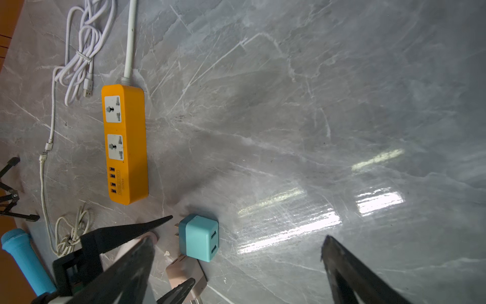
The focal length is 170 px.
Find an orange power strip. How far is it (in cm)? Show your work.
Location: (125, 147)
Opposite edges: (102, 104), (144, 101)
Span in pixels = √((144 − 102)² + (104 − 101)²) = 42 px
Actual span ≈ 5.8 cm
Distance = focal length × actual span ÷ span in pixels = 170 × 5.8 ÷ 42 = 23.5 cm
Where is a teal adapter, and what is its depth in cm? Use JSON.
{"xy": [200, 238], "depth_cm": 20.7}
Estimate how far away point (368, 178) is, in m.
0.149
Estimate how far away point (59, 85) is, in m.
0.355
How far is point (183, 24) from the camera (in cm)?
21.2
